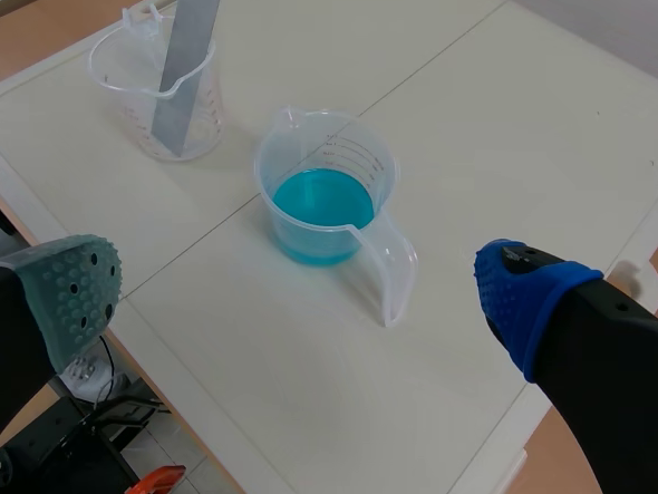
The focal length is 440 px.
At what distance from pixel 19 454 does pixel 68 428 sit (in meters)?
0.049

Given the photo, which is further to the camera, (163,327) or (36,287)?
(163,327)

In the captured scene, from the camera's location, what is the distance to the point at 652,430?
6.5cm

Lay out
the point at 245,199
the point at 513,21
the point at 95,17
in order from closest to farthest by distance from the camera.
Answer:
1. the point at 245,199
2. the point at 513,21
3. the point at 95,17

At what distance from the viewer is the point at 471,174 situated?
395mm

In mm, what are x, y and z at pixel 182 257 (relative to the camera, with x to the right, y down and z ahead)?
(-116, 8, 349)

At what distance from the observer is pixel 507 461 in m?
0.290

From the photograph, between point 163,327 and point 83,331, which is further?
point 163,327

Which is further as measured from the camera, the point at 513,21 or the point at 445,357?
the point at 513,21

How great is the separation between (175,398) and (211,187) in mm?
174

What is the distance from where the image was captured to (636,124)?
1.405ft

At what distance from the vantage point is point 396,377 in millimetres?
312

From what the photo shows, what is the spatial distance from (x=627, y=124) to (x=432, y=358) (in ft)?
1.063

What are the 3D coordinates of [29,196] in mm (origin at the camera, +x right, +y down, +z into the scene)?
(-253, -42, 370)

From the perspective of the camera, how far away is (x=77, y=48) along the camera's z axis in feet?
1.461

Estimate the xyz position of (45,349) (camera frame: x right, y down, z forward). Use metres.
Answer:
(-0.059, 0.021, 0.091)

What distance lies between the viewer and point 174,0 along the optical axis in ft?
1.647

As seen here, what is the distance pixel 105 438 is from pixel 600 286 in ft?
1.736

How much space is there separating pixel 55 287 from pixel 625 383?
0.109m

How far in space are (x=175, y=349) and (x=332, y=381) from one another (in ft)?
0.379

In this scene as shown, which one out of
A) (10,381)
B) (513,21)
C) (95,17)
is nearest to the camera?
(10,381)

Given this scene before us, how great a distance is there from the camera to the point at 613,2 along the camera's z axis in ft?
1.798

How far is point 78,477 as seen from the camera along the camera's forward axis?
1.490 feet
